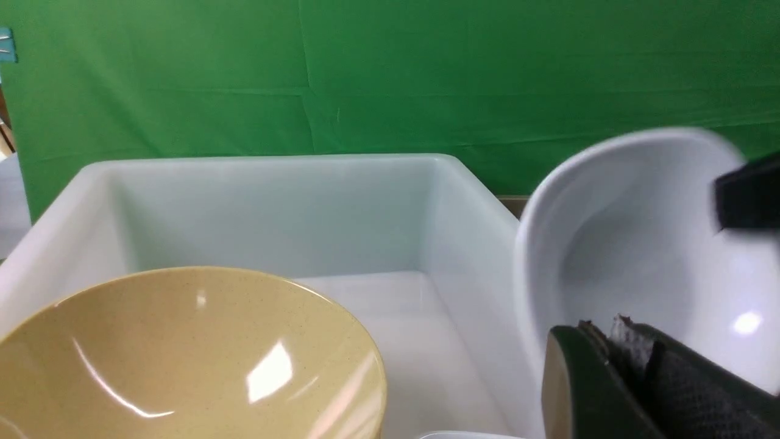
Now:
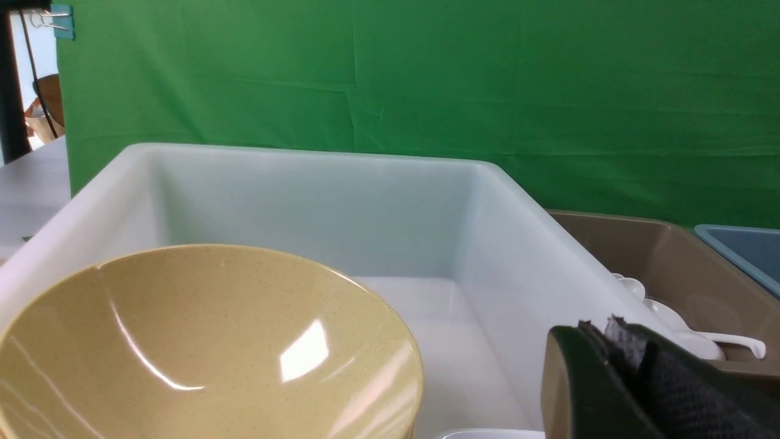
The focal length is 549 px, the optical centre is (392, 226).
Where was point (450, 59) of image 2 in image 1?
[401, 56]
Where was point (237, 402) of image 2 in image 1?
[210, 421]
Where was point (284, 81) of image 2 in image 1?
[236, 89]
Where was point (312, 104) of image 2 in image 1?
[267, 110]
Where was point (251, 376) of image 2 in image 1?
[223, 394]
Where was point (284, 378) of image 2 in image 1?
[255, 393]
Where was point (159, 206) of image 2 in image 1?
[121, 225]
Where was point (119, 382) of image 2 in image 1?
[90, 416]
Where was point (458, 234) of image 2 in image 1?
[423, 227]
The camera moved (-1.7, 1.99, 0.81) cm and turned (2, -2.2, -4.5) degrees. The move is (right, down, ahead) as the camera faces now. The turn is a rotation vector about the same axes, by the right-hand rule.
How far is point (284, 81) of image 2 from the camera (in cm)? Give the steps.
Same point in image 1: (236, 89)
Lens distortion: small
Without the rotation = (236, 89) rotated by (-2, 2.2, 4.5) degrees = (270, 100)
Shift in y = 100 - 81 = 19 px
Pixels from centre = 100 - 226 = -126 px
Depth = (focal length * move down - pixels from centre * move ahead) / shift = (549 * 1.99 - (-126) * 0.81) / 19 = (1092.51 - (-102.06)) / 19 = 1194.57 / 19 = 62.9 cm
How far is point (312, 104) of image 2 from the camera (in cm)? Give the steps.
Same point in image 1: (267, 110)
Lens distortion: small
Without the rotation = (267, 110) rotated by (-2, 2.2, 4.5) degrees = (298, 122)
Shift in y = 122 - 104 = 18 px
Pixels from centre = 122 - 226 = -104 px
Depth = (focal length * move down - pixels from centre * move ahead) / shift = (549 * 1.99 - (-104) * 0.81) / 18 = (1092.51 - (-84.24)) / 18 = 1176.75 / 18 = 65.4 cm
